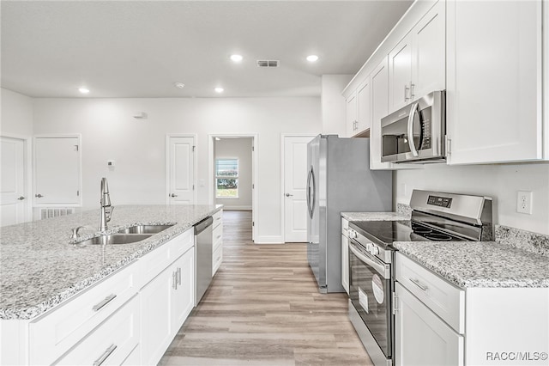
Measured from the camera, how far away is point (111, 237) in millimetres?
2064

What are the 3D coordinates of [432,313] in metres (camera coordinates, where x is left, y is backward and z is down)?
(-0.69, -1.23, 0.56)

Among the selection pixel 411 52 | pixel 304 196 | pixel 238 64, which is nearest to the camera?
pixel 411 52

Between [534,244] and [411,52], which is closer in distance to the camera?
[534,244]

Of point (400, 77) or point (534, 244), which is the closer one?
point (534, 244)

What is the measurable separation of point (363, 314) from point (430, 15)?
201 centimetres

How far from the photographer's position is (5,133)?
494 centimetres

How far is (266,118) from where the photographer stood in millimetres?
5422

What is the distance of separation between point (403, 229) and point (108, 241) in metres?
2.15

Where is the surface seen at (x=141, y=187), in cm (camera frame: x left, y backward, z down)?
(258, -550, 9)

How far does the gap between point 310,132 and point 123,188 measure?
3775 mm

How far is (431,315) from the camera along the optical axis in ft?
4.03

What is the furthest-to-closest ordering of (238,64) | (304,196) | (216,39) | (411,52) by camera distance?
(304,196) > (238,64) > (216,39) > (411,52)

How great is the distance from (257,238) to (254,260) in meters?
1.14

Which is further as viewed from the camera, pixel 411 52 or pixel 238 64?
pixel 238 64

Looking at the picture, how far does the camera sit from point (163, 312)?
1802mm

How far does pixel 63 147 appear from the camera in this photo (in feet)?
18.0

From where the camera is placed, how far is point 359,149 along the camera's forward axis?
3051 millimetres

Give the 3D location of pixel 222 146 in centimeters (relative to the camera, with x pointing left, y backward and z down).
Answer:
(198, -1078, -139)

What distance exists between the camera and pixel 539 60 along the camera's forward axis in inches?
41.4

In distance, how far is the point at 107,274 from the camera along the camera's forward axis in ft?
3.86

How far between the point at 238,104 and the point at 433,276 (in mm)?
4815

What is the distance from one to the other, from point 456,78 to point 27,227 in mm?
2924
